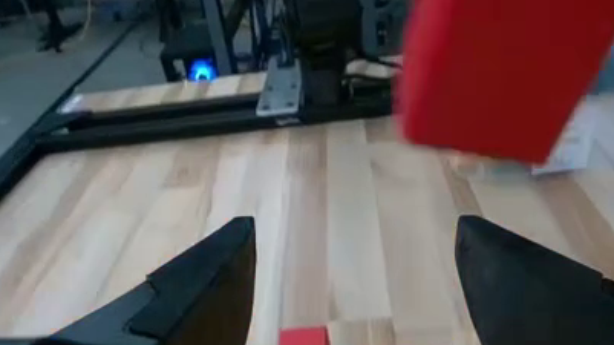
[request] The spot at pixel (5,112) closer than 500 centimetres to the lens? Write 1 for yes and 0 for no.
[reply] 1
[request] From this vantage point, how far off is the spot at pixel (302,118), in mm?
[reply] 587 millimetres
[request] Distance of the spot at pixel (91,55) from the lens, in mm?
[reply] 3662 millimetres
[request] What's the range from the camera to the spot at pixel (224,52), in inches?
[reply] 74 inches
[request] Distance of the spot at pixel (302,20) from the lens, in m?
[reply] 0.51 metres
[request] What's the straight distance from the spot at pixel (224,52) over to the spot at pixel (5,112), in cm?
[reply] 186 centimetres
